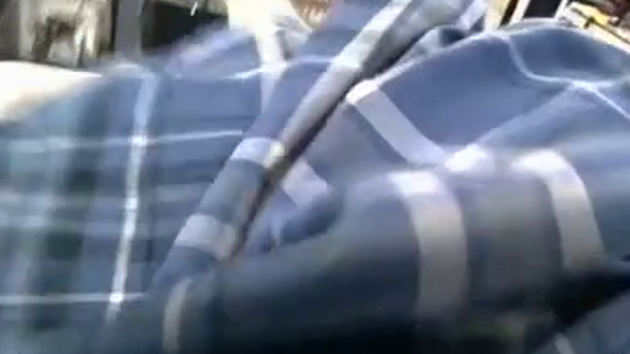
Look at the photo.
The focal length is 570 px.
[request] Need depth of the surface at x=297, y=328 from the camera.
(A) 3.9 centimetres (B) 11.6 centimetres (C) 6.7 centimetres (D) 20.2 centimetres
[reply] (C)
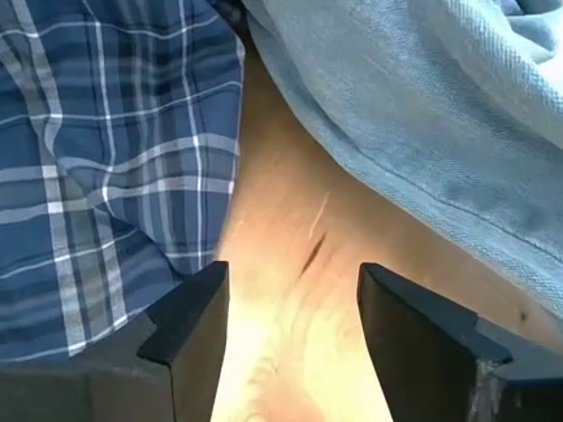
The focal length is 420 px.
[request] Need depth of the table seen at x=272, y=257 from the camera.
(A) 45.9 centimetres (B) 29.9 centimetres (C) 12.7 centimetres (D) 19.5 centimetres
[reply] (D)
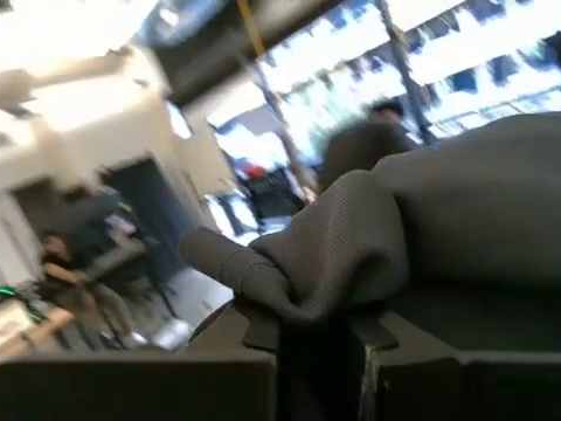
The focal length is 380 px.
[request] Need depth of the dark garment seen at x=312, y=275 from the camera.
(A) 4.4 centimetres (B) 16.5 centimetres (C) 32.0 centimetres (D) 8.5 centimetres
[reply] (D)
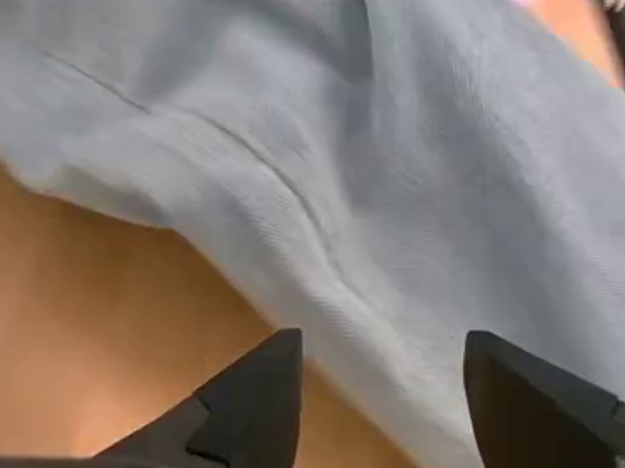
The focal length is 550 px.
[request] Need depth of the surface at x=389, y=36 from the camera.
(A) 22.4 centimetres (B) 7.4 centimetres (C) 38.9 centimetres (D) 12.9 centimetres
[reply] (A)
